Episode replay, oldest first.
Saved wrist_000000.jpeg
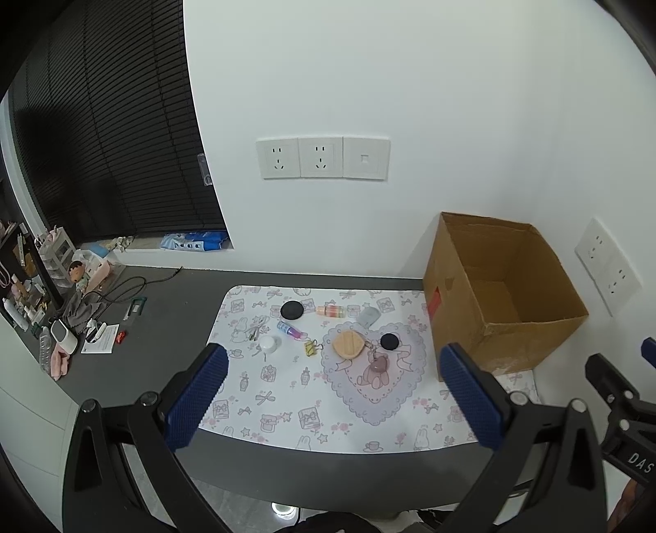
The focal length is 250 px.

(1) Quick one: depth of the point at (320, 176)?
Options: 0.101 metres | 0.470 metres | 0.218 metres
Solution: 0.470 metres
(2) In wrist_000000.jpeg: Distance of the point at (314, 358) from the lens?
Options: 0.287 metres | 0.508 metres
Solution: 0.508 metres
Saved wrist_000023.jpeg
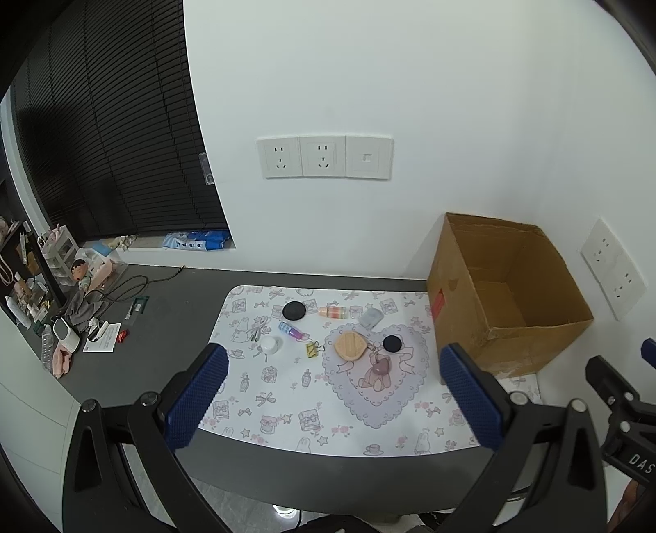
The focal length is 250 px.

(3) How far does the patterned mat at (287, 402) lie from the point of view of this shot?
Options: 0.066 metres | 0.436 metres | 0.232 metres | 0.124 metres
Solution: 0.436 metres
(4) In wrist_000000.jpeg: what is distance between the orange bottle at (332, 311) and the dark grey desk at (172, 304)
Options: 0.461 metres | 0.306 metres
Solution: 0.461 metres
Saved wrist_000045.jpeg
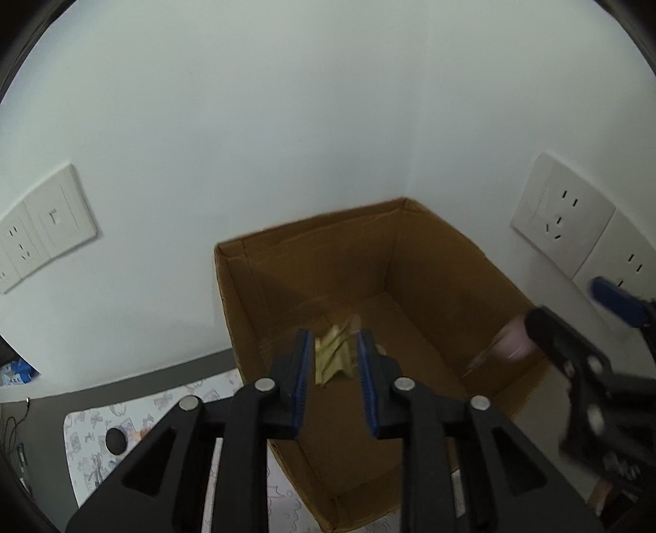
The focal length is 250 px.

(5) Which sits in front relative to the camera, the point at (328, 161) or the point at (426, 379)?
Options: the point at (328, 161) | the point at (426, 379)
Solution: the point at (328, 161)
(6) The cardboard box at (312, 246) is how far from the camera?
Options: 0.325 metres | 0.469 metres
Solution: 0.325 metres
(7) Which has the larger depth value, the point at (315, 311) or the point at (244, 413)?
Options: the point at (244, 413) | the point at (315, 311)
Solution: the point at (315, 311)
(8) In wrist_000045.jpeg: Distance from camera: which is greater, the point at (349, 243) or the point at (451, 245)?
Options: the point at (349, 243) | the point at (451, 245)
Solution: the point at (349, 243)
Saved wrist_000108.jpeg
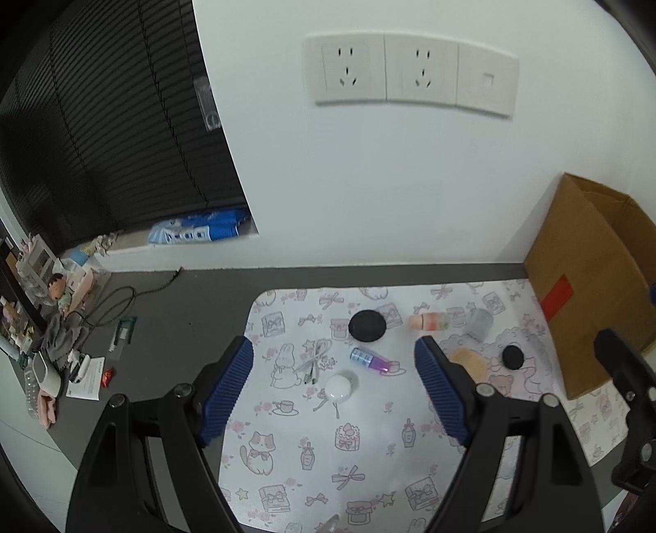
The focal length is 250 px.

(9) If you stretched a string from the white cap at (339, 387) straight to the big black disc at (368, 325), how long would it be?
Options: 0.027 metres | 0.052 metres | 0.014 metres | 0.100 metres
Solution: 0.100 metres
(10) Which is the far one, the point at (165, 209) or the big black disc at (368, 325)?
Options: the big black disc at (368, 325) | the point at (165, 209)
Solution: the point at (165, 209)
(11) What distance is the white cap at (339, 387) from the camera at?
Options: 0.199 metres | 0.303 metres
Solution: 0.303 metres
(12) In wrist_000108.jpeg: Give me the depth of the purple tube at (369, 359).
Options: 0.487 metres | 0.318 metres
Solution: 0.318 metres
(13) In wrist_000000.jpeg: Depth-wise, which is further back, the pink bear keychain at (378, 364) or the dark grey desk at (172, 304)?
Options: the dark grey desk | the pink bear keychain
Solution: the dark grey desk
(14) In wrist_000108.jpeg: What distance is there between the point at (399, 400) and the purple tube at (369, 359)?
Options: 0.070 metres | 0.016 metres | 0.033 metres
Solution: 0.070 metres
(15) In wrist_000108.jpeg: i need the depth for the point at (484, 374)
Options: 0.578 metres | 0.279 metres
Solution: 0.279 metres
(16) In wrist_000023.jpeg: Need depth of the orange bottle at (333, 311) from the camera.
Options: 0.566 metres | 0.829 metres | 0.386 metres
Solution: 0.566 metres
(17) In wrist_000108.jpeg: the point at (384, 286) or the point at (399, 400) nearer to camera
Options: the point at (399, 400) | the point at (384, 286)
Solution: the point at (399, 400)
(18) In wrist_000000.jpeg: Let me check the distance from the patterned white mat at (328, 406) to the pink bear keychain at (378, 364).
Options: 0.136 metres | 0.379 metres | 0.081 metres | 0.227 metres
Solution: 0.136 metres
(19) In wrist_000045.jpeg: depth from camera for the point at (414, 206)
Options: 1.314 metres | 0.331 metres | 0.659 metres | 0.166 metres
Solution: 0.331 metres
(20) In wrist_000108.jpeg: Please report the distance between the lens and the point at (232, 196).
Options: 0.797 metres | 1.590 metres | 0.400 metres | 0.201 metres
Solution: 0.400 metres
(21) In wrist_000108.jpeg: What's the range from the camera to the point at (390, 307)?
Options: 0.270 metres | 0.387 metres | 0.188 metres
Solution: 0.387 metres
